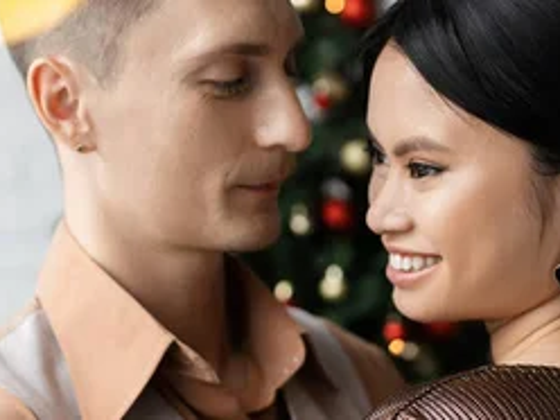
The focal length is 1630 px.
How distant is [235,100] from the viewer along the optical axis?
1818mm

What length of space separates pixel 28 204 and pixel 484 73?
96.5 inches

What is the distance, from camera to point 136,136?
5.98 feet

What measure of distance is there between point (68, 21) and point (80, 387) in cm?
43

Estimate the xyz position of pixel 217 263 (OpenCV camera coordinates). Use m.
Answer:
(-0.07, 0.06, 1.94)

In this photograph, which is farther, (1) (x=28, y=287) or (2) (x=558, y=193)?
(1) (x=28, y=287)

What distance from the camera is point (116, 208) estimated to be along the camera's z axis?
72.7 inches

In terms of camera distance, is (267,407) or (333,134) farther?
(333,134)

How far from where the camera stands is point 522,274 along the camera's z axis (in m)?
1.52

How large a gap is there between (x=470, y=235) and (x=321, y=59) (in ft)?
4.08

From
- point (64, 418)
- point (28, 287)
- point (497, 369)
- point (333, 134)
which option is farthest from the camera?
point (28, 287)

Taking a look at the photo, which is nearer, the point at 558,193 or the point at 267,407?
the point at 558,193

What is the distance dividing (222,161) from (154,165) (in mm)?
76

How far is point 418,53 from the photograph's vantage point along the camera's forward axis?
150 centimetres

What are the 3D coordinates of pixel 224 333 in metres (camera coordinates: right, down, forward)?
(-0.07, 0.15, 1.97)

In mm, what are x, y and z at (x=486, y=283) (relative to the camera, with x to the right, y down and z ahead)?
(194, 69, 1522)

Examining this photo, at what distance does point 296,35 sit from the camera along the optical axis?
1.89 metres

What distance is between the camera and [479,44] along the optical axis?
144 cm

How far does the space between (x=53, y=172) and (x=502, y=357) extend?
2.32 m

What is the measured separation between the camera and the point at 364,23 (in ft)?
8.96

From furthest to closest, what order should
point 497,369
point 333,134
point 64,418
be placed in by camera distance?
1. point 333,134
2. point 64,418
3. point 497,369

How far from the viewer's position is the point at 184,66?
1.79 meters

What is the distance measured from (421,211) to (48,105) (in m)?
0.53
